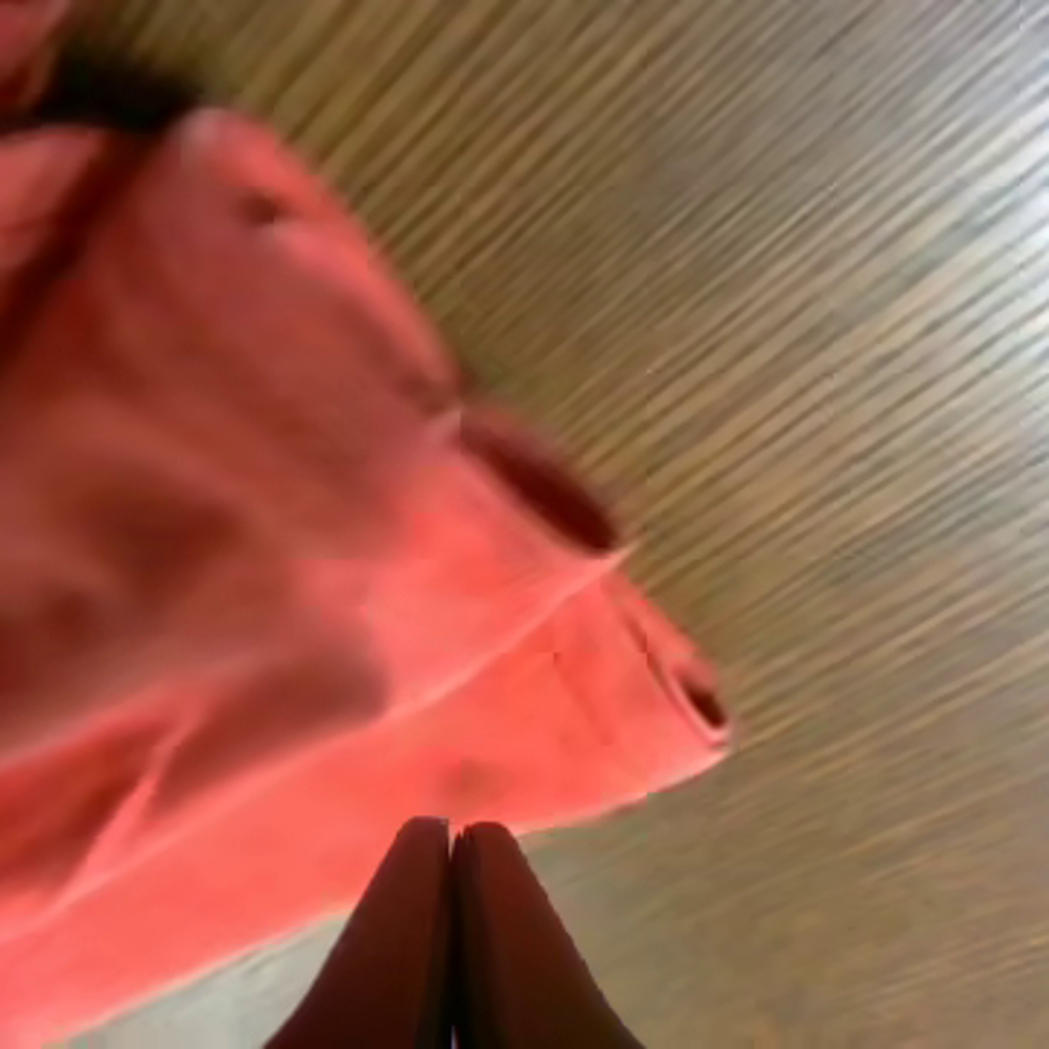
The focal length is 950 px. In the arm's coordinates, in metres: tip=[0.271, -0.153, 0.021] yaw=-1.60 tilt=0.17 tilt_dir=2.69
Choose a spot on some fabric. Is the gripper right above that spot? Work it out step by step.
Fabric: at (68, 587)
Where the gripper would land: (466, 695)
Offset right in the picture ≈ -0.046 m
Offset up in the picture ≈ 0.014 m
Picture right, in the arm's axes = (cos(yaw), sin(yaw)) = (cos(-1.60), sin(-1.60)) = (-0.029, -1.000)
Picture up, in the arm's axes = (-sin(yaw), cos(yaw)) = (1.000, -0.029)
Move = offset right × picture right + offset up × picture up = -0.046 × (-0.029, -1.000) + 0.014 × (1.000, -0.029) = (0.015, 0.046) m
Target = tip + move = (0.271, -0.153) + (0.015, 0.046) = (0.286, -0.107) m
Distance to move = √(0.015² + 0.046²) = 0.048 m
Lined up (within 0.02 m)? 0.048 ≥ 0.02, so no
